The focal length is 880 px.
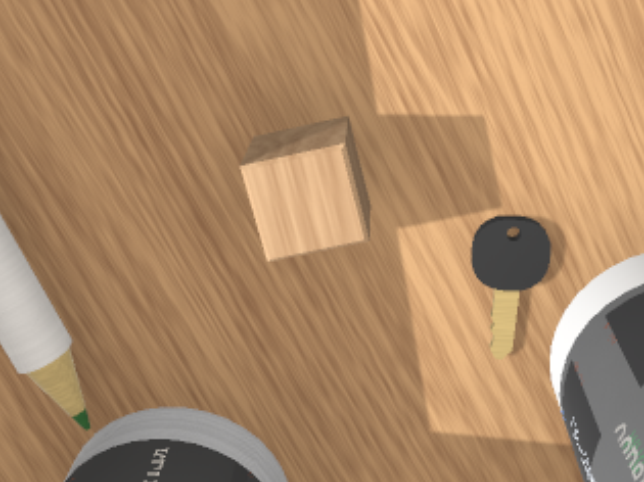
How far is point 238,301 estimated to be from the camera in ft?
0.822

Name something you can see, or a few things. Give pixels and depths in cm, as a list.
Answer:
- cube (307, 188): 20.8 cm
- key (510, 270): 23.8 cm

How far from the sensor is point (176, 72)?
8.84 inches

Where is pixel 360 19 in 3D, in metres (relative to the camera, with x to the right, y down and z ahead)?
(0.010, -0.056, 0.216)

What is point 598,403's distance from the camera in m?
0.208

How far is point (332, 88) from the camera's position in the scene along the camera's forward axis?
224 mm

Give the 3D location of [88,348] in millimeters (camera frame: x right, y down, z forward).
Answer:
(-66, 30, 260)

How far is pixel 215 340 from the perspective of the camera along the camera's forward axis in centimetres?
25.6

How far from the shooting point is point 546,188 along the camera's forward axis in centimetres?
23.1

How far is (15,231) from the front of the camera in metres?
0.246

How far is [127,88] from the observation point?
0.745ft
